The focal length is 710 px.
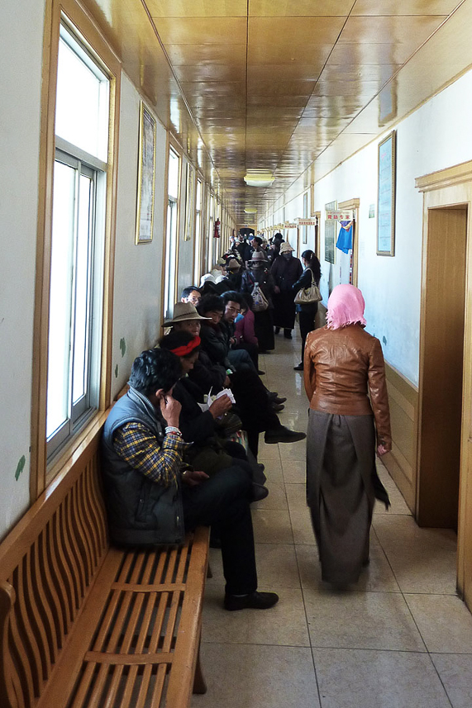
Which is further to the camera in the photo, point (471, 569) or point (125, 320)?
point (125, 320)

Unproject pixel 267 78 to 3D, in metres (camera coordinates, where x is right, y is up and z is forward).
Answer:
(0.20, 1.72, 4.44)

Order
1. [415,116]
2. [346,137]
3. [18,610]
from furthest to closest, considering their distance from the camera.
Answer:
1. [346,137]
2. [415,116]
3. [18,610]

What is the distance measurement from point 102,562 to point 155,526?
0.27m

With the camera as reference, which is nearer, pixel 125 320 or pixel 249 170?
pixel 125 320

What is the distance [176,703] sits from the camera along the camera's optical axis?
2189mm

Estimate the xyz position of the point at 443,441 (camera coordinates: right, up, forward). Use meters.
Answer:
(1.38, -0.58, 4.75)

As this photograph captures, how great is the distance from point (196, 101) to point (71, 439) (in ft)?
10.4

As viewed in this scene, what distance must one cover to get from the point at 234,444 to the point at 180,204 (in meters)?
4.15

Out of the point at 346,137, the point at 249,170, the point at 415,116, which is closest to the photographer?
the point at 415,116

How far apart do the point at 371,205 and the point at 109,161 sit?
13.9 ft

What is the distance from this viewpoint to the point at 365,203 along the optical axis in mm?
7656

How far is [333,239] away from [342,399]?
23.1ft

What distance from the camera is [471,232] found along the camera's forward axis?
3572mm

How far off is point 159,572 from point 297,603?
96 centimetres

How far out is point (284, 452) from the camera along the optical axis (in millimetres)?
6223

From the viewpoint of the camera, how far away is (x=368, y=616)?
3.54m

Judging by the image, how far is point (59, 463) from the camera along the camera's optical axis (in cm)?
277

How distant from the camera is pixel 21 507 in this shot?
2.25 m

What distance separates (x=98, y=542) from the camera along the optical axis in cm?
307

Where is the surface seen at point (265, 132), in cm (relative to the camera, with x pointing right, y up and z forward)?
(29, 219, 704)

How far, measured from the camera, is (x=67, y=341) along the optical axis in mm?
3168

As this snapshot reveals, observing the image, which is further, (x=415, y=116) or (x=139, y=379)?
(x=415, y=116)
